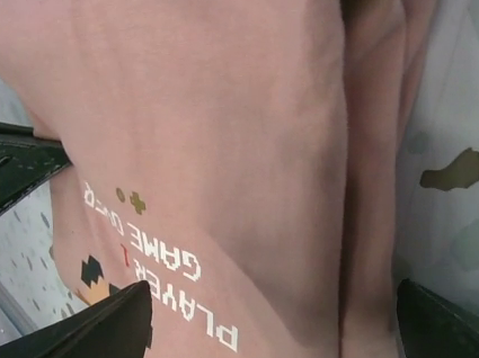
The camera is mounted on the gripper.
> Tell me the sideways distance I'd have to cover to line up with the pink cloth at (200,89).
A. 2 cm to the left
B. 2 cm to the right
A
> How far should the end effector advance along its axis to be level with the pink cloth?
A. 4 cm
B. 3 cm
A
